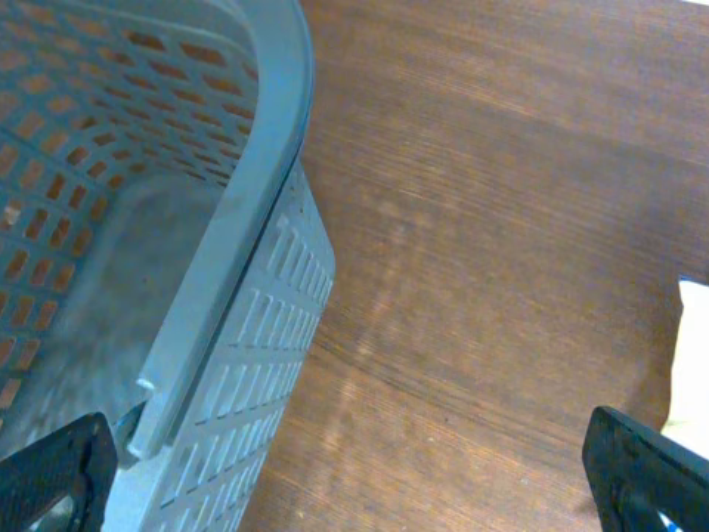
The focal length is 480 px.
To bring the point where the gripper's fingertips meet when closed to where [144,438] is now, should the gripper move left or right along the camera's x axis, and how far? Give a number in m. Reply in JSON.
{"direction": "left", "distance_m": 0.059}

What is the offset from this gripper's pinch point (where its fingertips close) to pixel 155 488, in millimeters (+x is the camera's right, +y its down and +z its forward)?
(-58, 33, 47)

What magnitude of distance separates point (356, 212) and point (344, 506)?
25.3 centimetres

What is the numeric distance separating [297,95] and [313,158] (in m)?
0.318

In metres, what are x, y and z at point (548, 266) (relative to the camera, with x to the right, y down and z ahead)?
(0.163, 0.001, 0.403)

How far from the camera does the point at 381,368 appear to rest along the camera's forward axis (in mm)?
410

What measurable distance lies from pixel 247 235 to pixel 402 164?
32.4cm

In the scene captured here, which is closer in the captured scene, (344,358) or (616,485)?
(616,485)

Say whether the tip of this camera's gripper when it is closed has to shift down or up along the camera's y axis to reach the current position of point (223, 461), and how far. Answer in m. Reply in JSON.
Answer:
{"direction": "down", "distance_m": 0.078}

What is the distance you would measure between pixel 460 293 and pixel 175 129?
258mm

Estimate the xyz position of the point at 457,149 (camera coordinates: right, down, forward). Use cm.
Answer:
(9.4, -10.7, 44.2)

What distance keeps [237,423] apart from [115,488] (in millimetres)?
128

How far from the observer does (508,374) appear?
39.0cm

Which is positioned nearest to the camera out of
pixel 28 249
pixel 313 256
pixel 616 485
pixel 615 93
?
pixel 616 485

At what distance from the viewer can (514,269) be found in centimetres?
40.8

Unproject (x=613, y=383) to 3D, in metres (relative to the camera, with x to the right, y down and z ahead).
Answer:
(0.203, 0.092, 0.374)

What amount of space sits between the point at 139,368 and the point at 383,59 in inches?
14.63

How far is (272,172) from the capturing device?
0.149 meters

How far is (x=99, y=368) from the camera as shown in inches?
16.66

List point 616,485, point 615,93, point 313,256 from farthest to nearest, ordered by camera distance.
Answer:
point 615,93 → point 313,256 → point 616,485

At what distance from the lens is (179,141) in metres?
0.351

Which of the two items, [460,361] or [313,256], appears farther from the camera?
[460,361]

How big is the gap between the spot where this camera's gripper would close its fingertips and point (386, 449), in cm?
32.3

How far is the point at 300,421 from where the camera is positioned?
413mm

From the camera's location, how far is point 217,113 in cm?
27.4

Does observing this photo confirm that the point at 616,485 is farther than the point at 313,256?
No

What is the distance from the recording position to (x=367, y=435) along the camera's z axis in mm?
400
